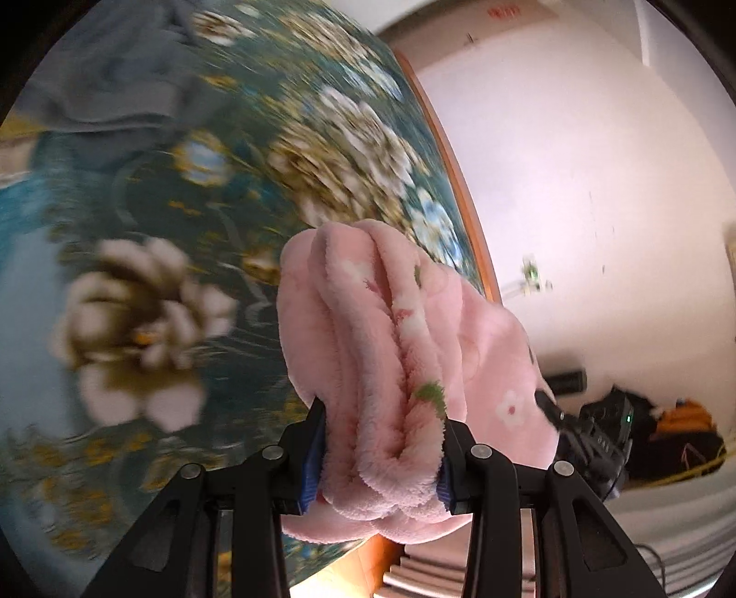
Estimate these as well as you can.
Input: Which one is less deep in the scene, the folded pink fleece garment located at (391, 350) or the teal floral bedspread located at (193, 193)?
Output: The folded pink fleece garment is nearer the lens.
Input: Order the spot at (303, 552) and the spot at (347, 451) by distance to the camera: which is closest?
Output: It looks like the spot at (347, 451) is nearer.
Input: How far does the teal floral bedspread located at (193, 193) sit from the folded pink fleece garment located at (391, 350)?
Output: I get 26.0 centimetres.
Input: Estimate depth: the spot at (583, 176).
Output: Maybe 119.0 centimetres.
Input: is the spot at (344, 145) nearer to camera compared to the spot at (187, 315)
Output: no
